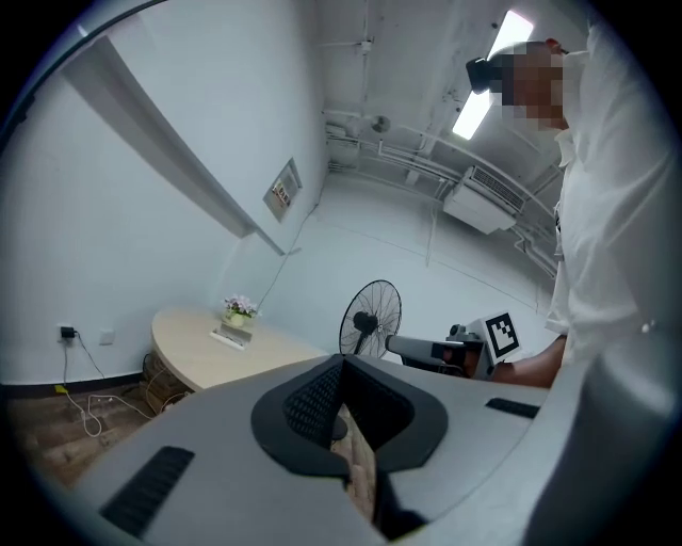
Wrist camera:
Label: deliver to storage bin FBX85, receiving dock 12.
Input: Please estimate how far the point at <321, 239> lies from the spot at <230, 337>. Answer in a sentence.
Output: The spot at <230, 337> lies at a distance from the point at <321, 239> of about 1.77 meters.
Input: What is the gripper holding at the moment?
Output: Nothing
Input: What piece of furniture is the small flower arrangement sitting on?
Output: The light wooden table
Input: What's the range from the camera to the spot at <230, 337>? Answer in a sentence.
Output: In camera coordinates, the spot at <230, 337> has a depth of 0.60 meters.
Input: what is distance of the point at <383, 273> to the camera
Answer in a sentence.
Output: The depth of the point at <383, 273> is 2.06 meters.
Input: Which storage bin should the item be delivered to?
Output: It should be delivered to storage bin FBX85.
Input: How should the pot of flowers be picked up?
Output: Gently, by the pot, keeping it upright
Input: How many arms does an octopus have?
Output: An octopus has eight arms.
